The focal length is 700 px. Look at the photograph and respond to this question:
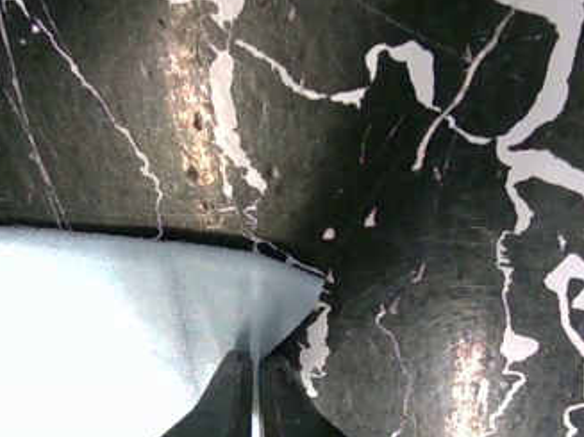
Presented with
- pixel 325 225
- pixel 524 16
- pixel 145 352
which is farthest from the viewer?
pixel 145 352

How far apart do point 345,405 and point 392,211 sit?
50 mm

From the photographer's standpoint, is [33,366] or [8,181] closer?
[8,181]

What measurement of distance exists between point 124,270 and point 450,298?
65 millimetres

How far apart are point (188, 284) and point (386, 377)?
0.150ft

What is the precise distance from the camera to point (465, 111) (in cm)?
11.4

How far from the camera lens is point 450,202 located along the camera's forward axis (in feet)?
0.402

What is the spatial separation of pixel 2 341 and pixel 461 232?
0.346 feet

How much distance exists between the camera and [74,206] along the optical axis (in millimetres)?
137

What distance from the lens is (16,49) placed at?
0.122 meters

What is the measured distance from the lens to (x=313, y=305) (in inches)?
5.37

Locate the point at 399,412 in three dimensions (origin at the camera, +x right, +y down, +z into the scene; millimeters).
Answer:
(23, 42, 150)

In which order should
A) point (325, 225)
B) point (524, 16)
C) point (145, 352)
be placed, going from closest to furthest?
1. point (524, 16)
2. point (325, 225)
3. point (145, 352)

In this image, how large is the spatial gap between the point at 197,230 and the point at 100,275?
0.024m

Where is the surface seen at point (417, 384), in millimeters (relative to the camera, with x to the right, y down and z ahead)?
(26, 35, 144)

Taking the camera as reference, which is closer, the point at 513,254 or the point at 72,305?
the point at 513,254

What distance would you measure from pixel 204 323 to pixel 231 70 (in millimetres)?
54

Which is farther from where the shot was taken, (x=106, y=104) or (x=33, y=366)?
(x=33, y=366)

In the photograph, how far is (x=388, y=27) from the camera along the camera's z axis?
11.0 centimetres

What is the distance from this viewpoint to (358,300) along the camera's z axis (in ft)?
0.448

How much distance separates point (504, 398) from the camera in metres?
0.142

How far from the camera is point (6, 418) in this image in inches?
6.80

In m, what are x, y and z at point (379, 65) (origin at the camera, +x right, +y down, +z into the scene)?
(0.014, -0.024, 0.113)
